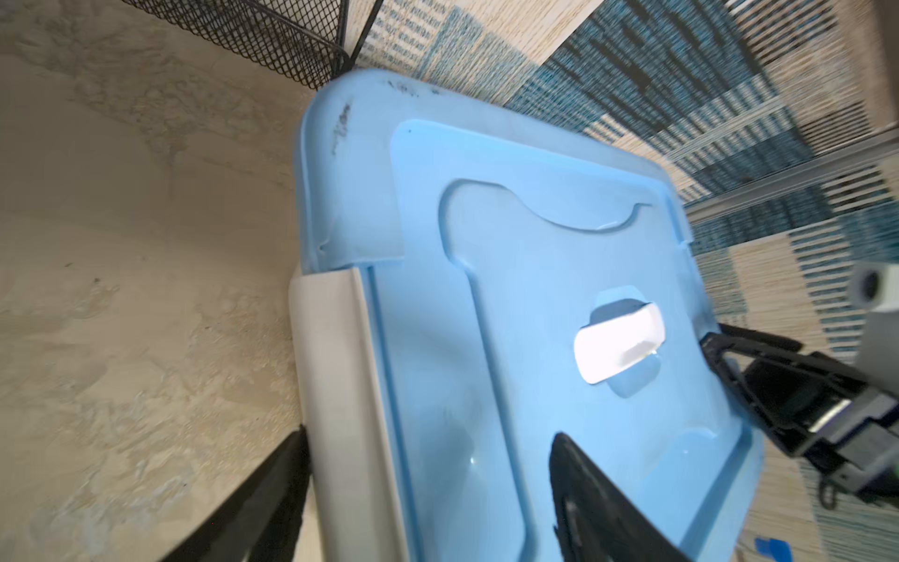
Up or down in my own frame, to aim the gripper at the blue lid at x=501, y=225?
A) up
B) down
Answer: A
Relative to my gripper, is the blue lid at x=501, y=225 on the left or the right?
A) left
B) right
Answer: B
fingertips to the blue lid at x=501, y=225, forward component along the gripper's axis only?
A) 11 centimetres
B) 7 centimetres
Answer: B
